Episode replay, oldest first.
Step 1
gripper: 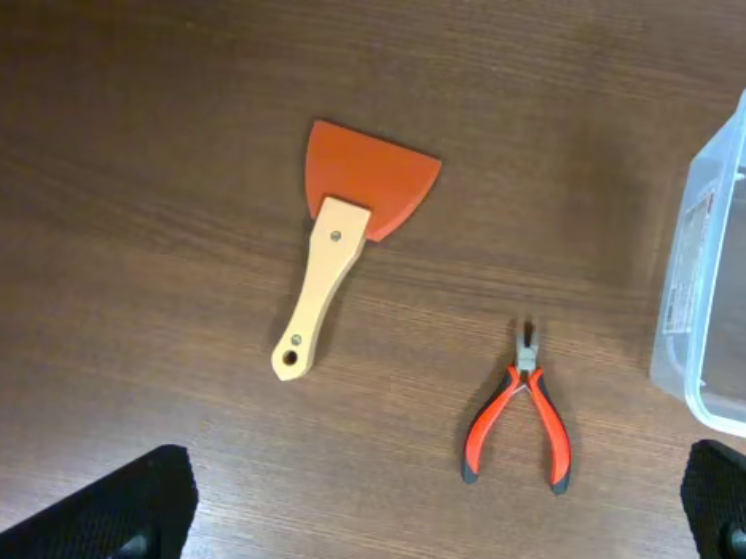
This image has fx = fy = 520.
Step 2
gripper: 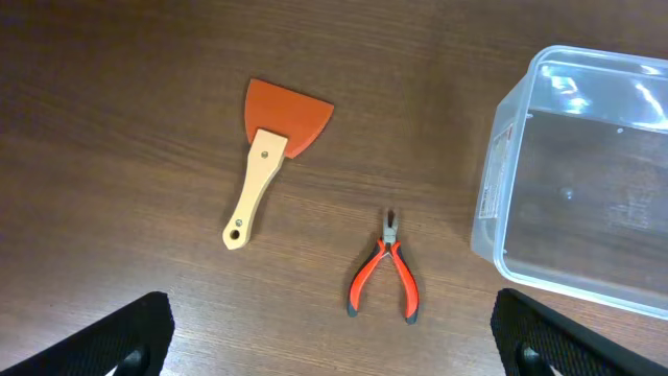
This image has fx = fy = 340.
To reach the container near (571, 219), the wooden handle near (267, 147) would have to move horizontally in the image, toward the right.
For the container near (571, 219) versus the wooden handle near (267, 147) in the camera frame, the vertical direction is down.
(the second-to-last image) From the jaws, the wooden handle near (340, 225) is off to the left as seen in the photo.
